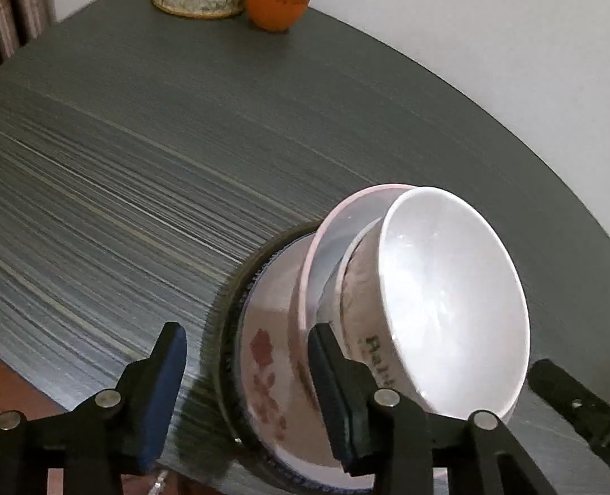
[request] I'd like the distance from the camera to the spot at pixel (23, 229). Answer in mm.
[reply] 184 millimetres
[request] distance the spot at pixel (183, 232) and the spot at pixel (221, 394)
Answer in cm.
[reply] 11.2 centimetres
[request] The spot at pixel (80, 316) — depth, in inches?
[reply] 7.0 inches
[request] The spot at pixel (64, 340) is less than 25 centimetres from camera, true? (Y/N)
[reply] Y
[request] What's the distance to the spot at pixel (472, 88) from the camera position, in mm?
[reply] 475 millimetres
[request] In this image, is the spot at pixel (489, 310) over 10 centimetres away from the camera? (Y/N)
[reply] Y
